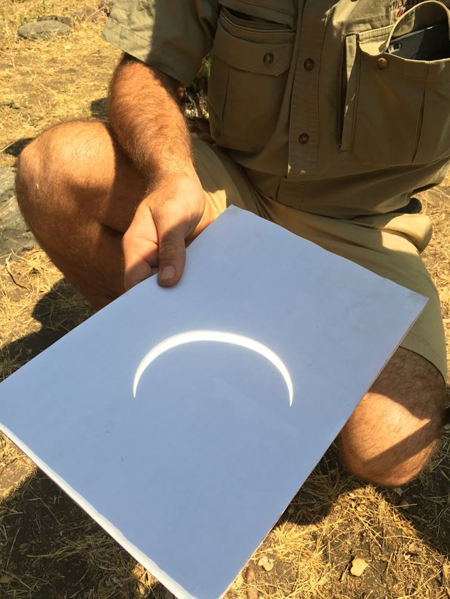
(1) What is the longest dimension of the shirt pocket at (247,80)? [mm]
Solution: ~196mm
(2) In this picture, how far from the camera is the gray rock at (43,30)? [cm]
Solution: ~267.0cm
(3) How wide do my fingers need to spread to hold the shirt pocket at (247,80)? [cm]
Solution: ~11.5cm
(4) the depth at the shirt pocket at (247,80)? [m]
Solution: ~1.252m
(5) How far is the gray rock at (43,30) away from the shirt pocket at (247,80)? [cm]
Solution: ~163.6cm
